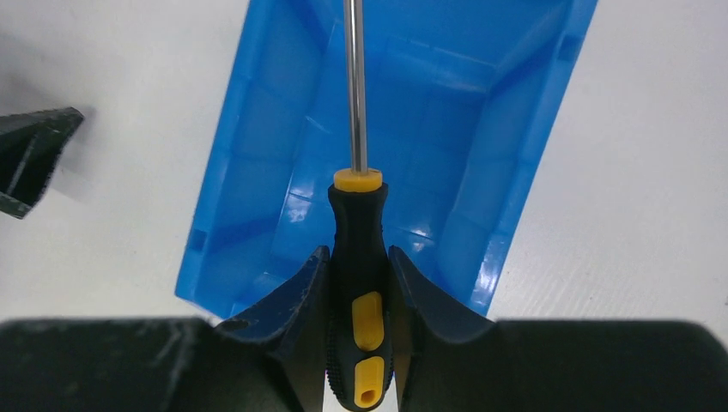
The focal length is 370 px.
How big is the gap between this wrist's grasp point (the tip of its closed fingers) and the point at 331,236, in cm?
14.0

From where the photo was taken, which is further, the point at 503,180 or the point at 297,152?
the point at 297,152

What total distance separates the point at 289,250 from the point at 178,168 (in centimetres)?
11.2

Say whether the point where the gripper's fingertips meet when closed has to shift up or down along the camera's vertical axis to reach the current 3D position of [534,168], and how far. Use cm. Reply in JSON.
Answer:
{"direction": "up", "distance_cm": 3.6}

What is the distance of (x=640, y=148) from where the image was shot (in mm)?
266

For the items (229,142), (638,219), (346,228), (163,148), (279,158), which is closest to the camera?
(346,228)

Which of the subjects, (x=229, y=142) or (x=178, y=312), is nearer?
(x=229, y=142)

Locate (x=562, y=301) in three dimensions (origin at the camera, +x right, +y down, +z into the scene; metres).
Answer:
(0.152, 0.071, 0.282)

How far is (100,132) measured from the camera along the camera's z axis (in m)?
0.299

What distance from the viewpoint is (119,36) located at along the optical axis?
289 millimetres

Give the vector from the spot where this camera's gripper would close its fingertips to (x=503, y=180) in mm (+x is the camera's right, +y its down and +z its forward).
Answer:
(69, -32, 31)

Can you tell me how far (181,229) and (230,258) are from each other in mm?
112

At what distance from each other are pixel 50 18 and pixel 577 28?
1.230 feet

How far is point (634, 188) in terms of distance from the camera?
0.883 ft

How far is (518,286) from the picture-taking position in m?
0.283

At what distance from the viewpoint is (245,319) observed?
7.9 centimetres

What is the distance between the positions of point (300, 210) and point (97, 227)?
176mm

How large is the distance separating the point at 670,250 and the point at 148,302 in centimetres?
41.2

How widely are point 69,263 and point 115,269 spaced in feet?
0.139

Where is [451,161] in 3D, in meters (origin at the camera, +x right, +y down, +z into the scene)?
(0.065, -0.035, 0.276)

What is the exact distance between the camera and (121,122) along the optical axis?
296mm

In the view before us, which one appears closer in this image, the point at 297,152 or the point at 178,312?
the point at 297,152

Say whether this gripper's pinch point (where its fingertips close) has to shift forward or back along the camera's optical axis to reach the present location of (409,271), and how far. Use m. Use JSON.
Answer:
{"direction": "back", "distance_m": 0.040}

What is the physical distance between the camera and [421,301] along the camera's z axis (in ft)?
0.292

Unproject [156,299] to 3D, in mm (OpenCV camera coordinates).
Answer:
(-174, 76, 308)

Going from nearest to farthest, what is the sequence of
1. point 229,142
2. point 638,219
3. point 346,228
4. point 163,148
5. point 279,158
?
point 346,228, point 229,142, point 279,158, point 638,219, point 163,148

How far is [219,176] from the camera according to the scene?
7.03 inches
